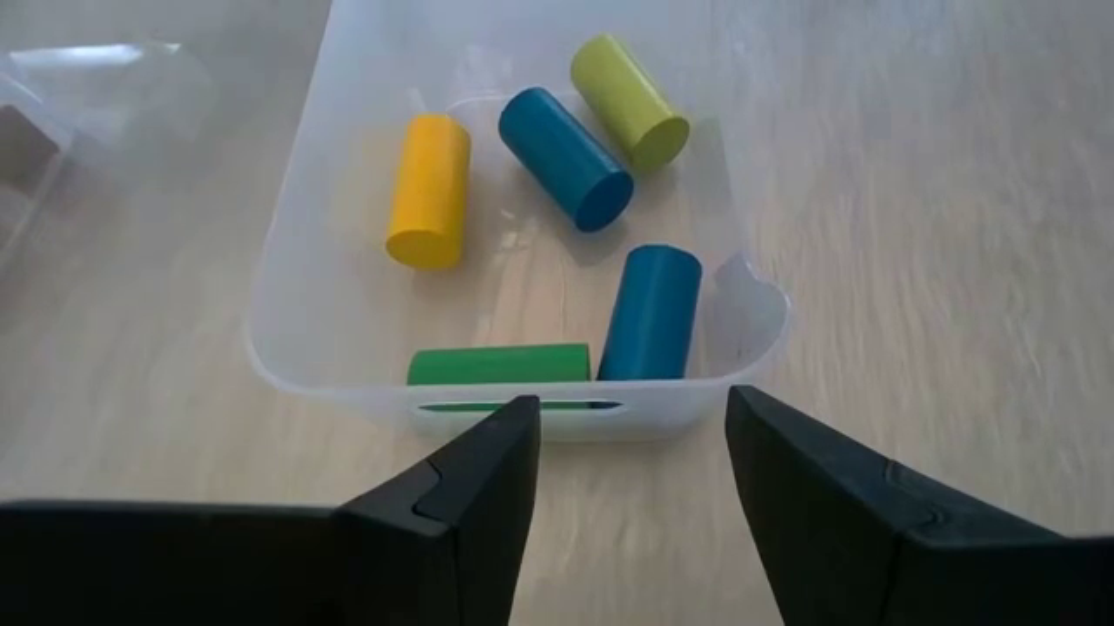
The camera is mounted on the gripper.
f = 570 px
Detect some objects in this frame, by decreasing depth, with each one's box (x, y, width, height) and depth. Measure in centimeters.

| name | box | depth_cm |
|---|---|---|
| green cylinder | [571, 35, 118, 139] | 23.4 |
| blue cylinder | [498, 87, 136, 146] | 21.4 |
| yellow cylinder | [386, 113, 84, 157] | 21.2 |
| clear plastic bin | [249, 0, 540, 440] | 20.1 |
| blue cylinder | [597, 245, 104, 136] | 18.6 |
| green cylinder | [407, 343, 185, 69] | 18.2 |

